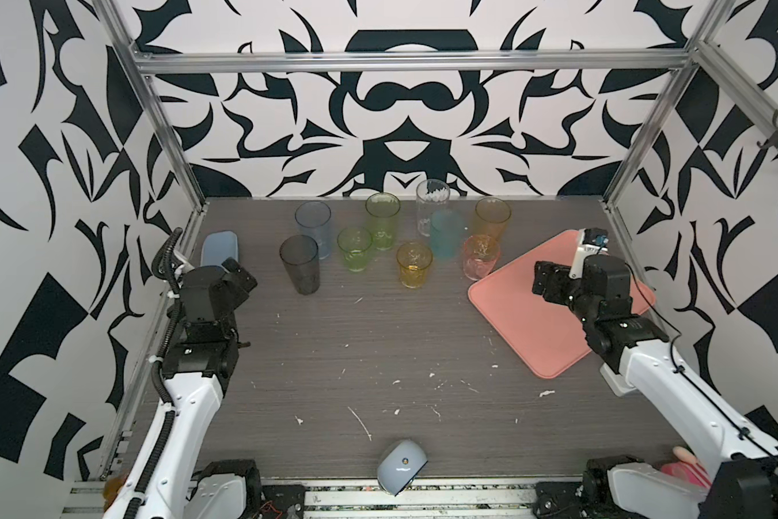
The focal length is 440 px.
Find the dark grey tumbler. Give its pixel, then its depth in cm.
(299, 253), 95.4 cm
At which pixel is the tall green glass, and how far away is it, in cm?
(382, 208), 103.9 cm
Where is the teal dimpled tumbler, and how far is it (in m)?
(448, 231), 1.069 m
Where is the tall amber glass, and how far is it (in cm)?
(492, 215), 102.3 cm
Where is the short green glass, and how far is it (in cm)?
(349, 239), 105.2 cm
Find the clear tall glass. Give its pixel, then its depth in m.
(433, 197), 1.137 m
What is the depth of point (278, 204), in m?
1.258
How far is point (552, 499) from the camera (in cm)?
75.7
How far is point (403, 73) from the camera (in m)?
1.001
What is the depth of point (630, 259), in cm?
117.5
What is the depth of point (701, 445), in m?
0.469
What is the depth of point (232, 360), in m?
0.608
